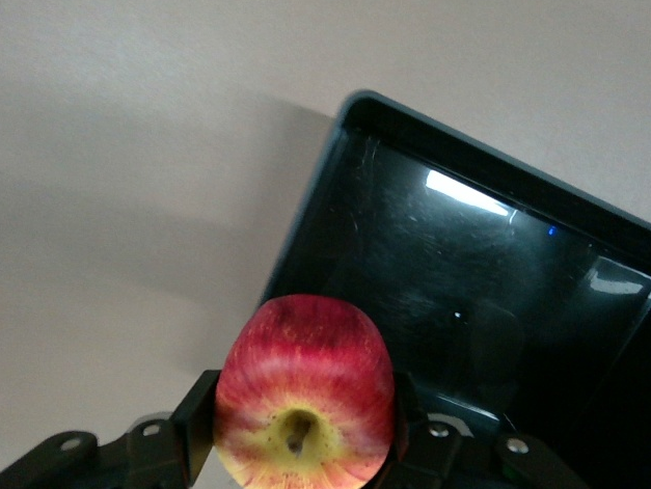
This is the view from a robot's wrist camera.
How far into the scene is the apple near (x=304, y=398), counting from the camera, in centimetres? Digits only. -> 12.9
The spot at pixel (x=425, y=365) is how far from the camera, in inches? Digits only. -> 14.0
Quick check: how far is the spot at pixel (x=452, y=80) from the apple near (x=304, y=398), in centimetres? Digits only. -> 27.1
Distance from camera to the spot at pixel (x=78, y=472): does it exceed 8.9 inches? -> Nope
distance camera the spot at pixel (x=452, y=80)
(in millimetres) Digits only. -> 308
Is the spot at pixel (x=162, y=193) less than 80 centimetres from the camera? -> Yep
